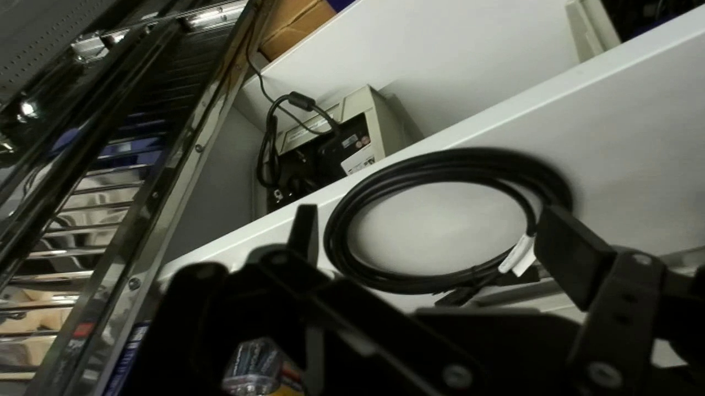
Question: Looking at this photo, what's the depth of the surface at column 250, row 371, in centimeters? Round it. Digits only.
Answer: 31

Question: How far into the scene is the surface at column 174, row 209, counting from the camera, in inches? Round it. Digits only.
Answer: 16

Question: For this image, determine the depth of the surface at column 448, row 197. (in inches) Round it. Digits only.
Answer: 10

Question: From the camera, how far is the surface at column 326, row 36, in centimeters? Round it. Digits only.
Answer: 51

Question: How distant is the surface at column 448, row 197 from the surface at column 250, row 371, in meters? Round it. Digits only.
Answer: 0.20

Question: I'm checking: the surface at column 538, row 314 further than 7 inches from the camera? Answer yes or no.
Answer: no

